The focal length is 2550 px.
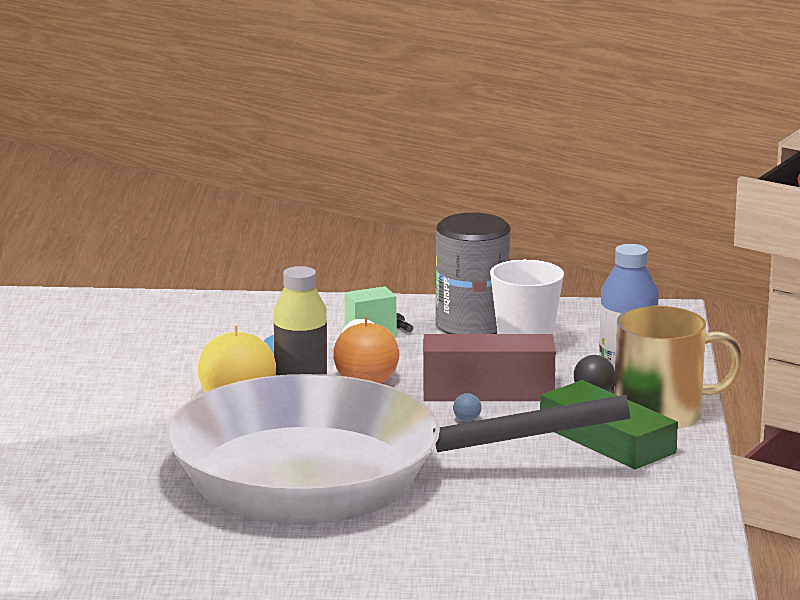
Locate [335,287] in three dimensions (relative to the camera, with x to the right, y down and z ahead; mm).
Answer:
(-128, -25, 5069)

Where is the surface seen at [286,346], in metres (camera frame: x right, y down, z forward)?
(-0.106, 0.043, 2.381)

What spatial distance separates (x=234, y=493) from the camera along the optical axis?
214.9 cm

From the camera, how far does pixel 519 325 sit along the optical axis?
247.2 centimetres

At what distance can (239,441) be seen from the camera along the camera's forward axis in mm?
2305

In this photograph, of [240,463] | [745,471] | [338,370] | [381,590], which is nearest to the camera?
[381,590]

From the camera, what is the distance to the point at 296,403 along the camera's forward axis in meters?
2.338

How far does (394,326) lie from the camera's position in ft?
8.326

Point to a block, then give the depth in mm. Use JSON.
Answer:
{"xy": [372, 307], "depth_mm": 2520}

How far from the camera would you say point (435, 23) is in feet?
17.007

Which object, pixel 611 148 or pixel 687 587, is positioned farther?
pixel 611 148

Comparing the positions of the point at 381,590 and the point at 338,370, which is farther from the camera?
the point at 338,370

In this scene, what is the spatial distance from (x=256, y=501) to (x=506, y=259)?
1.612ft

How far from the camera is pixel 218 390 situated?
231.2cm

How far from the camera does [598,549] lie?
2120mm

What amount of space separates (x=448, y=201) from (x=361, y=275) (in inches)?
11.60

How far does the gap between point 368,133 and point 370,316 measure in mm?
2863

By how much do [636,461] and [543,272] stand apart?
31.0cm
